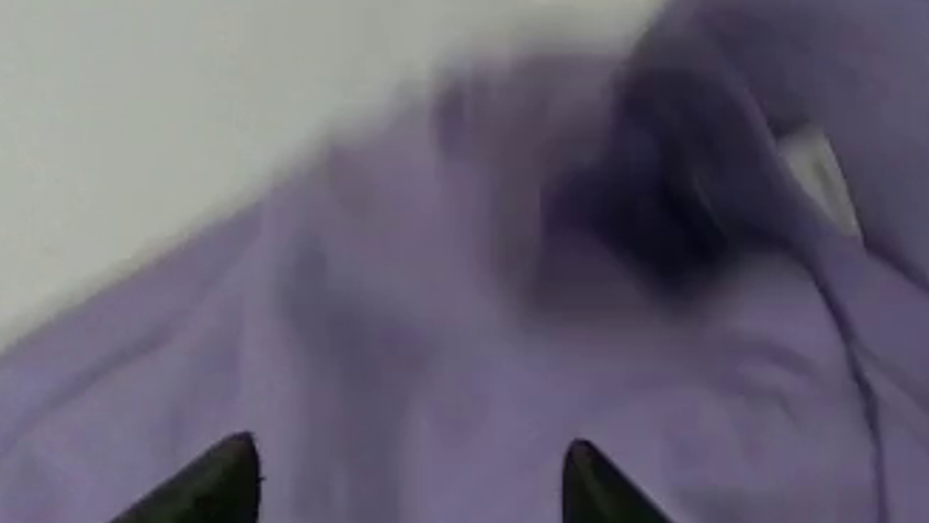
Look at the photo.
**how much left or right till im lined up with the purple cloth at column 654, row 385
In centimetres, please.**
right 5.2

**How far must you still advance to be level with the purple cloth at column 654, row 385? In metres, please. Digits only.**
0.072

